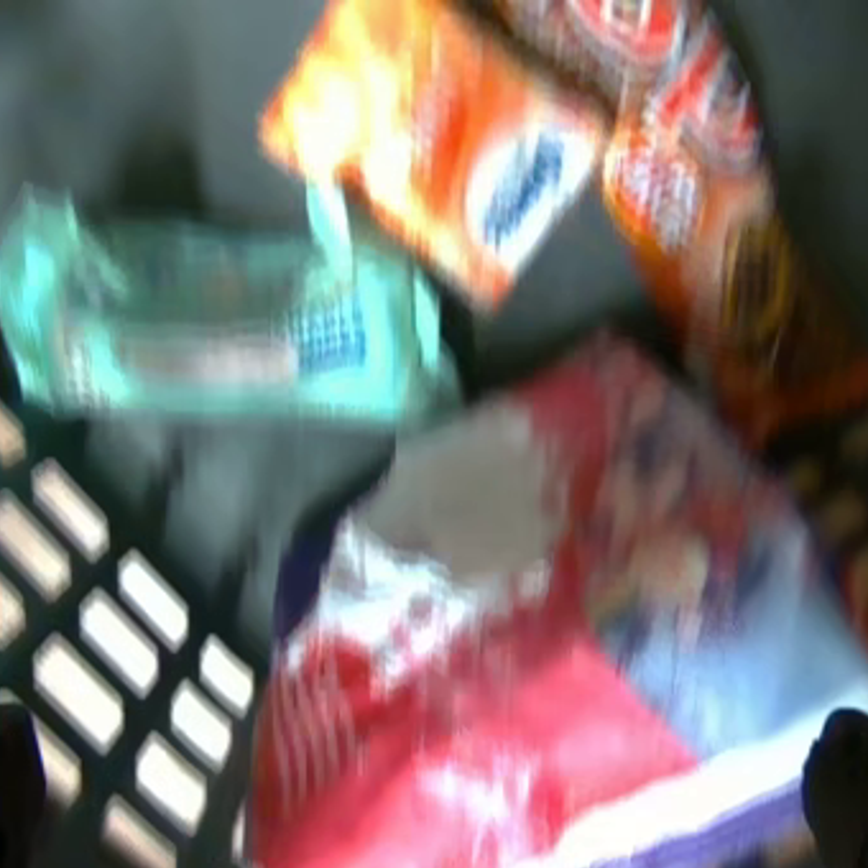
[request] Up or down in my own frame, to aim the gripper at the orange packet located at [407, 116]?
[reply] Move up.
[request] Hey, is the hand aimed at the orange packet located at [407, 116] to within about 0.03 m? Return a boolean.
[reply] false
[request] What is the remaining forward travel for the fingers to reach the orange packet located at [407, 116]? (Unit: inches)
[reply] 6 in.
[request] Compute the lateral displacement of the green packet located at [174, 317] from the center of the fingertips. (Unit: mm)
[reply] It's 60 mm to the left.
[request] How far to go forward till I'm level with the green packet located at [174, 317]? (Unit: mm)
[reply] About 132 mm, forward only.
